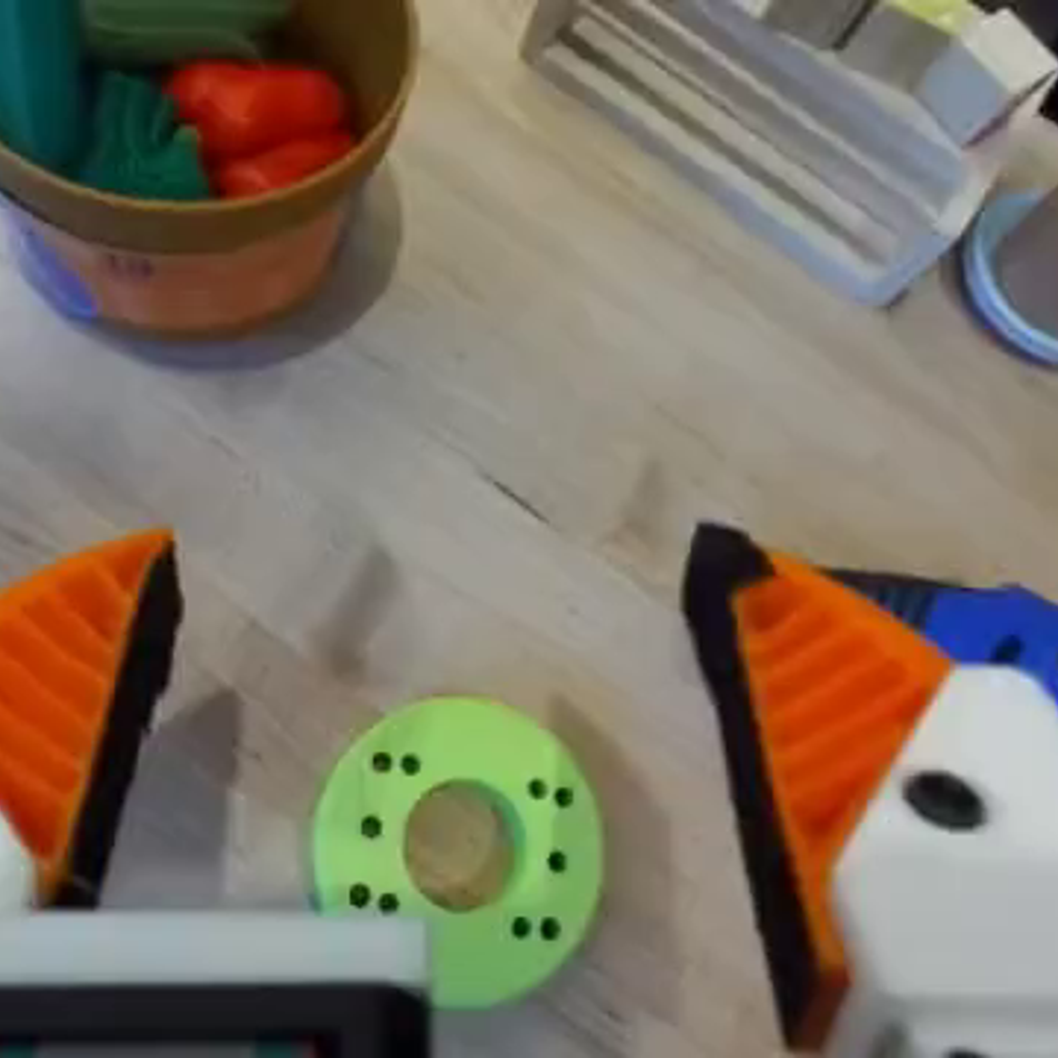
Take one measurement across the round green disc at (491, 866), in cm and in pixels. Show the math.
True size ≈ 8.7 cm
Edges: (348, 750), (580, 939)
Apparent size = √((580 - 348)² + (939 - 750)²) = 299 px
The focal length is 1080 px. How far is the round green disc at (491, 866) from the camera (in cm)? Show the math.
Depth = focal length · true size / apparent size = 1080 · 8.7 / 299 = 31.4 cm
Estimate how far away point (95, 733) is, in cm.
16.8
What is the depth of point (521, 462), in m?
0.385
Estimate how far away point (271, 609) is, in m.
0.351
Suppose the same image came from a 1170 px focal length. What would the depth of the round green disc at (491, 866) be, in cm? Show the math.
Depth = focal length · true size / apparent size = 1170 · 8.7 / 299 = 34.0 cm
